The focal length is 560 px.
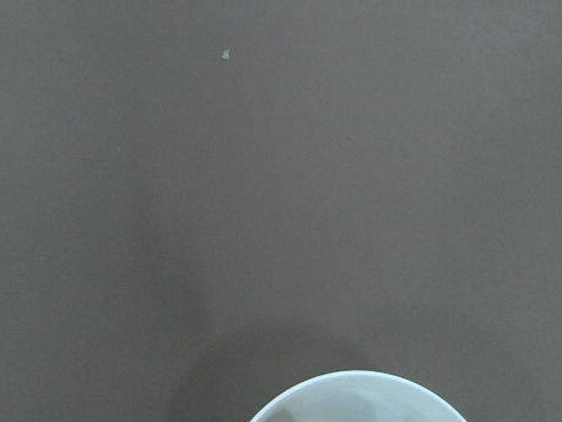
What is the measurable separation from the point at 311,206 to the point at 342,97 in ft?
0.206

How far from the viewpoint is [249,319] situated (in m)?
0.282

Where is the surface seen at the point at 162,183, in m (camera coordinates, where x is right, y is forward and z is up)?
(-0.062, 0.295, 0.015)

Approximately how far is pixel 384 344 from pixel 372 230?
0.190ft

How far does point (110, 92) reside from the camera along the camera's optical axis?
30.4 centimetres

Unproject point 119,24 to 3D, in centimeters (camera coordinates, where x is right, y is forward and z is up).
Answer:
(-9.0, 31.2, 10.3)

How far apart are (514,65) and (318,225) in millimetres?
140

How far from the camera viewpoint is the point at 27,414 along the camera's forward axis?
271 mm

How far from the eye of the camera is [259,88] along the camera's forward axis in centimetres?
30.6

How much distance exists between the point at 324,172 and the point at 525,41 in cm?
13.5

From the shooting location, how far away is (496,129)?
304 mm

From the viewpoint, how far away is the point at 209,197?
29.4 cm

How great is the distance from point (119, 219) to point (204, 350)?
0.081 m

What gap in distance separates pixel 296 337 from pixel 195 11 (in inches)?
7.33

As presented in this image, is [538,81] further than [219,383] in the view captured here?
Yes

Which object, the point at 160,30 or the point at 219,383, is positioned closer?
the point at 219,383

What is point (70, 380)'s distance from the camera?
0.275m

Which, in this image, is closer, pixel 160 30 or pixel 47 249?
pixel 47 249

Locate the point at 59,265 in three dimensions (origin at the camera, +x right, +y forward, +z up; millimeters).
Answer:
(-113, 286, -28)

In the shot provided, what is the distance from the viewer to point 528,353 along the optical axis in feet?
0.923

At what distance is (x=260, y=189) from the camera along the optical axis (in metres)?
0.295
